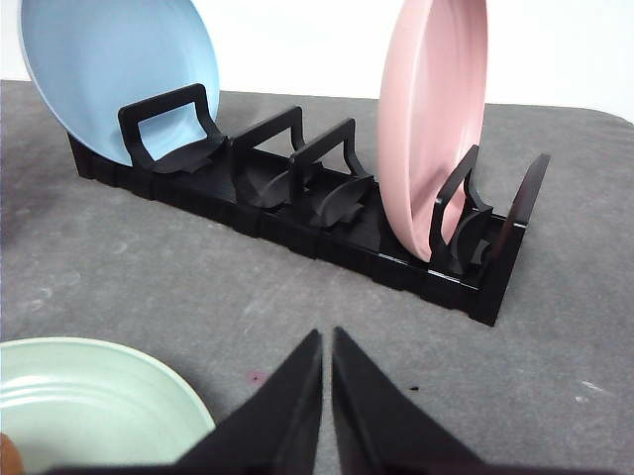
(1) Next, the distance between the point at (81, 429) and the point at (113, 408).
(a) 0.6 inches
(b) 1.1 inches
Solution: (a)
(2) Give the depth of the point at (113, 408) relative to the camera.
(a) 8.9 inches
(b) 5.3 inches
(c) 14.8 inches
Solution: (a)
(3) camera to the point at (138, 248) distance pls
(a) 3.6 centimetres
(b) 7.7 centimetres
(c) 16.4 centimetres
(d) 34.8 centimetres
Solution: (d)
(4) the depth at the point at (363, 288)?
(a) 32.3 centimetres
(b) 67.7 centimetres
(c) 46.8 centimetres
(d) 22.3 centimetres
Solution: (a)
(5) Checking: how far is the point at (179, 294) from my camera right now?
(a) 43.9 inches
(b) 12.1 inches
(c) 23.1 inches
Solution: (b)
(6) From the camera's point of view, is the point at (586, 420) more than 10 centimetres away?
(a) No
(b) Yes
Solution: (b)
